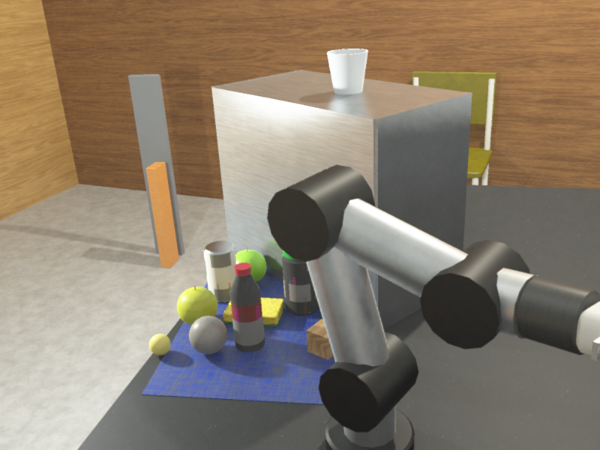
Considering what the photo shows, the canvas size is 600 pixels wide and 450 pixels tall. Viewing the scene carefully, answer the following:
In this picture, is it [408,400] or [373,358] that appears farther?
[408,400]

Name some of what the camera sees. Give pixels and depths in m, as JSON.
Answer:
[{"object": "can", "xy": [220, 268], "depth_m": 1.301}, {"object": "cup", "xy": [347, 70], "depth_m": 1.215}, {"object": "ball", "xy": [208, 334], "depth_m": 1.125}, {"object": "jar", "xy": [298, 287], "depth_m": 1.241}]

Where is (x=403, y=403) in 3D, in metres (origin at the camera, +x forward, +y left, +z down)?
(1.008, -0.168, 0.292)

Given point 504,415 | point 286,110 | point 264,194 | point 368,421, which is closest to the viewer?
point 368,421

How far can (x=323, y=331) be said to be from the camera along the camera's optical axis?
112.8 cm

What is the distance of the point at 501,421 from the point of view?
3.143 feet

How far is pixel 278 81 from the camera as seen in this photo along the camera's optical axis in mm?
1420

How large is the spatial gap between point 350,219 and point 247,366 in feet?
1.526

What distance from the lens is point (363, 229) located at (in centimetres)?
76.9

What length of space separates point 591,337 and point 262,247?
2.900ft

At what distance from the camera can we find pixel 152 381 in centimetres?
109.6

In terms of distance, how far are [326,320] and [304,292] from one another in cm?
41.2

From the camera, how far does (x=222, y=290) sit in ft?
4.336

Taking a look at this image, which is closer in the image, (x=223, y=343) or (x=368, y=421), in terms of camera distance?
(x=368, y=421)

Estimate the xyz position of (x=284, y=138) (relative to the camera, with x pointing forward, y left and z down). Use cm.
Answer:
(124.2, 3.1, -17.4)

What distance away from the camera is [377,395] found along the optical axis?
0.806m

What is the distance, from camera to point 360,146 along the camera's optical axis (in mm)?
1082

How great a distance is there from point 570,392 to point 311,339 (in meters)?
0.444
